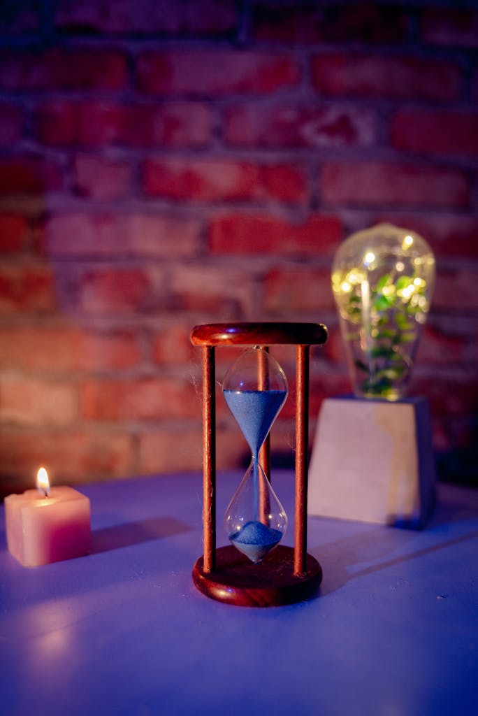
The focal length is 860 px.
Query: Quick one: is the hourglass under 1.4 in wide? (Y/N)
Result: N.
Query: For my lab report, what is the width of the wooden post seen at (209, 457), in inches? Digits only.
Result: 0.3
Query: How wide is the brown wooden column seen at (300, 456), so I know how far to open the claw, in inches? Digits only.
Result: 0.3
Query: What does the brown wooden column seen at (300, 456) measure lengthwise, in inches? Digits only.
Result: 5.6
Query: which is bigger between the wooden post seen at (209, 457) and the wooden top cap
Result: wooden post
